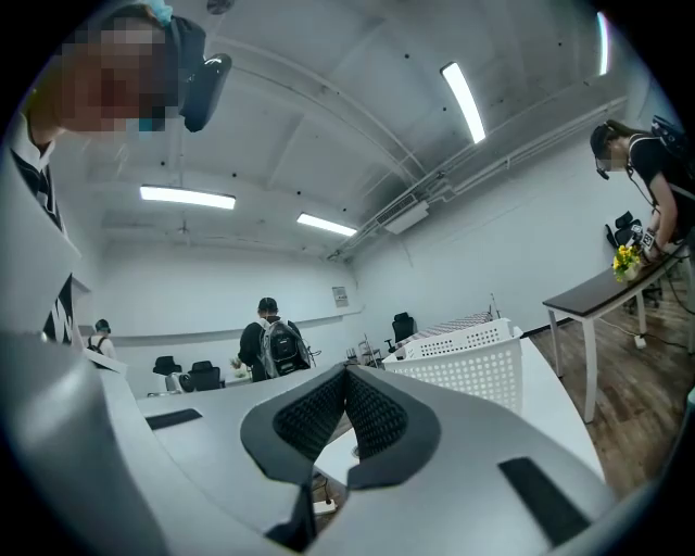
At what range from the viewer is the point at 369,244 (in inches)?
171.47

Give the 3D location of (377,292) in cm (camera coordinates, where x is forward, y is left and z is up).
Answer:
(420.1, -73.9, -28.4)

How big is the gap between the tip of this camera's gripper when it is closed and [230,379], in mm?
2403

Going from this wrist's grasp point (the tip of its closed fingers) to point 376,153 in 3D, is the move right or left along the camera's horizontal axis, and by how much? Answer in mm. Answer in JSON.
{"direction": "right", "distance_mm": 443}

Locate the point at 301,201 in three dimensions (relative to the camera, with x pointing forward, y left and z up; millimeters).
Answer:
(2680, 842, 1427)

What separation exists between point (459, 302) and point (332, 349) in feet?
9.390

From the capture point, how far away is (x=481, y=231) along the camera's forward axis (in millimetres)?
2464

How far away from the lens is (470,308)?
265.7 centimetres

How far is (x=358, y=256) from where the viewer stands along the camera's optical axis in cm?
463.8

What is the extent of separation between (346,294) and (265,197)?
2.970 metres

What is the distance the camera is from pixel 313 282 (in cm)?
381.2

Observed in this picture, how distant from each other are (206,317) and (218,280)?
2.272 ft

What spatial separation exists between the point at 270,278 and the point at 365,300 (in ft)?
8.207

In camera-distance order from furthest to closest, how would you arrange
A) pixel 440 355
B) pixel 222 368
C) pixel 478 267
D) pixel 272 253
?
1. pixel 272 253
2. pixel 478 267
3. pixel 222 368
4. pixel 440 355

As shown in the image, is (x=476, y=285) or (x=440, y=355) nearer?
(x=440, y=355)

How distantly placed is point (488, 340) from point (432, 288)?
3057 mm

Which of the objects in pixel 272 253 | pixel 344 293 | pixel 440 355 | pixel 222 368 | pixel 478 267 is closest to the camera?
pixel 440 355

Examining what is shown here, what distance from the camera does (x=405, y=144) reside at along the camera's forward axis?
217.6cm

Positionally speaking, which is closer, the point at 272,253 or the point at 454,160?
the point at 454,160

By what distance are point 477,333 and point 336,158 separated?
272.1 centimetres

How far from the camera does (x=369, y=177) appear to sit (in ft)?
8.628

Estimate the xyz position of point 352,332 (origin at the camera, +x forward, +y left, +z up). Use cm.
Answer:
(408.3, -9.1, -130.7)

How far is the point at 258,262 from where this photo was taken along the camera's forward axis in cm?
312.6

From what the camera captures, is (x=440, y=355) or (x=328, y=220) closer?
(x=440, y=355)

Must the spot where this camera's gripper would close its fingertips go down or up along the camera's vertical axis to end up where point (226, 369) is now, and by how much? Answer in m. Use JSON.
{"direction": "down", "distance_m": 1.388}

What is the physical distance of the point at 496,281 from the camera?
7.604 feet

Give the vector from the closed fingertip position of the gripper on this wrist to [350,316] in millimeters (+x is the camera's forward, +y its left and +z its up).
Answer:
(4114, -43, -857)
